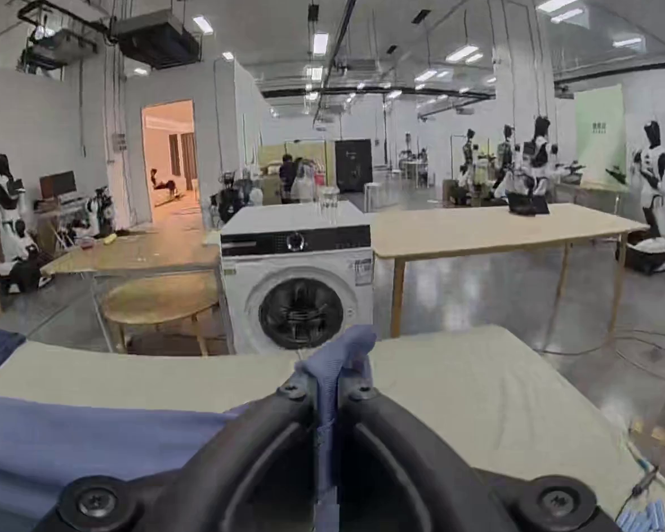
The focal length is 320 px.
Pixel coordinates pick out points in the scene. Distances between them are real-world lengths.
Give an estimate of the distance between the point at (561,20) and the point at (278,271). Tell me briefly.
approx 31.3 ft
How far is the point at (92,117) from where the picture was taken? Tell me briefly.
The depth is 14.0 ft.
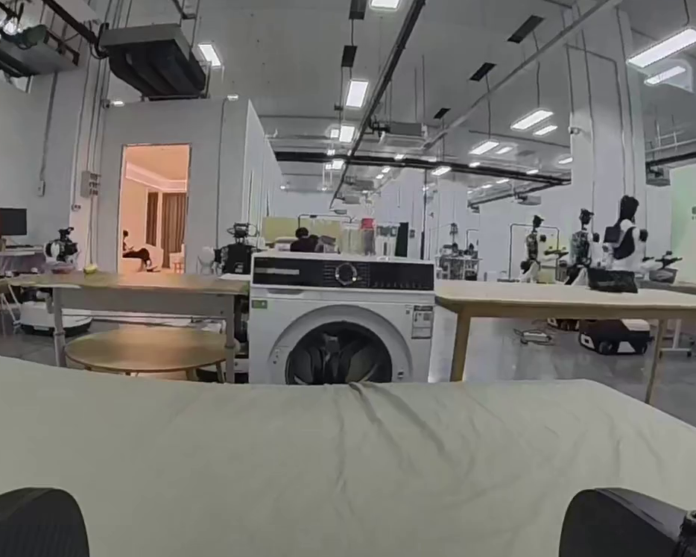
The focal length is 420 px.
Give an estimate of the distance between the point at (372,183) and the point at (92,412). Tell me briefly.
approx 26.0 ft
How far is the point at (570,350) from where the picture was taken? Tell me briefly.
The depth is 12.4 ft.
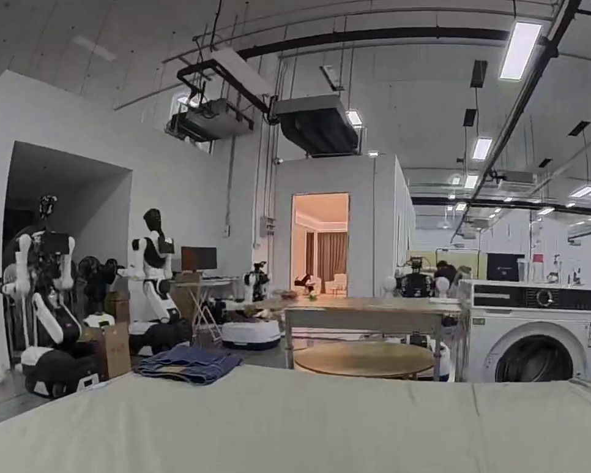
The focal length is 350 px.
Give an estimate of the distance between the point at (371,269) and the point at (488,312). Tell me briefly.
approx 16.7 ft
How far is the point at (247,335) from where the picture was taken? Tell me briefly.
The depth is 12.2 ft.
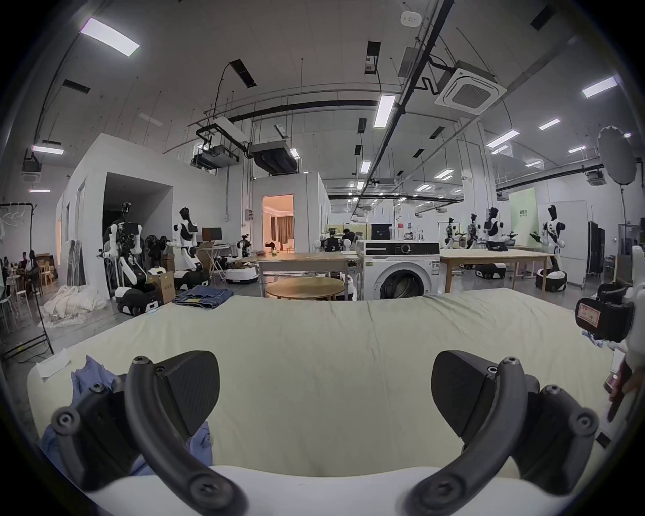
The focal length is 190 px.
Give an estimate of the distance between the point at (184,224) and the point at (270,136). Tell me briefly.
approx 18.7 ft
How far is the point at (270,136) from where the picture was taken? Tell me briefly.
The depth is 21.6 ft.
